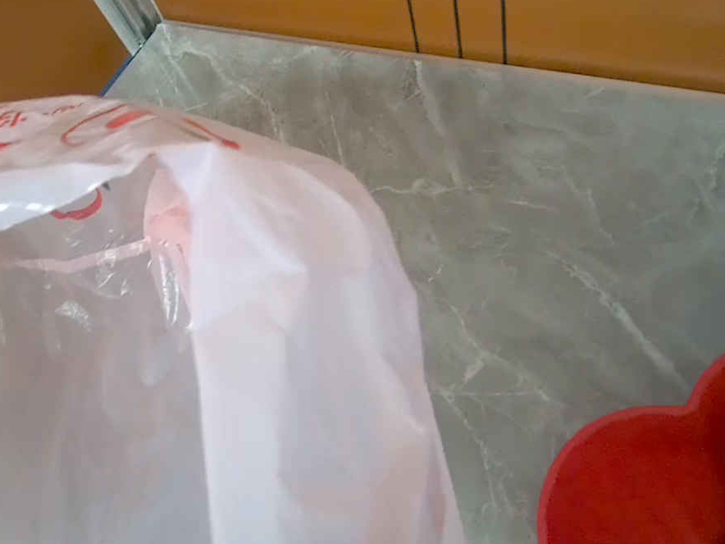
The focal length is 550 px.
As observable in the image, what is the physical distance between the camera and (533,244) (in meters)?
0.347

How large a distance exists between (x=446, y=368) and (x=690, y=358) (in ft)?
0.374

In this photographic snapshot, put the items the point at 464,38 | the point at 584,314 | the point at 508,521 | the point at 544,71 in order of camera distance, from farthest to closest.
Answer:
the point at 464,38
the point at 544,71
the point at 584,314
the point at 508,521

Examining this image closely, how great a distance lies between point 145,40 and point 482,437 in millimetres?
540

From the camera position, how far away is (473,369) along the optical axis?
1.050ft

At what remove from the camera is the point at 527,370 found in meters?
0.315

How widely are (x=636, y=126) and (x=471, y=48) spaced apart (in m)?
0.139

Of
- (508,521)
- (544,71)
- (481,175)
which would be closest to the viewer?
(508,521)

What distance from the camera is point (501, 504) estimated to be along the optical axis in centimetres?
28.7

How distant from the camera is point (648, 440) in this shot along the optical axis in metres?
0.247

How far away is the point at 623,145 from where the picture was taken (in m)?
0.364

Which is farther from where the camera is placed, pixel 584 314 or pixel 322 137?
pixel 322 137

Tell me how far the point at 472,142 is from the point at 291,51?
0.196m

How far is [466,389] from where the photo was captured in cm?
31.6

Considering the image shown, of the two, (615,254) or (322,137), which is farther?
(322,137)

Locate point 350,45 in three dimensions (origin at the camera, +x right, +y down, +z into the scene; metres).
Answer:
(-0.014, -0.194, 0.498)

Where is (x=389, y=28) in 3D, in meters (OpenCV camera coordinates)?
(0.019, -0.194, 0.466)

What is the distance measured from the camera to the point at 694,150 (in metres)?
0.353

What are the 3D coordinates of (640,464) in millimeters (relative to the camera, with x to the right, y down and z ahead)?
(107, 71, 247)

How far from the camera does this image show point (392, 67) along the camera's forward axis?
0.442 m

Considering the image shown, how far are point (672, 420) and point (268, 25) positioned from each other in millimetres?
454

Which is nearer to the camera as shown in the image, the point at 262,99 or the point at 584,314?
the point at 584,314

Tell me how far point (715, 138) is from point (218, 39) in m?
0.407
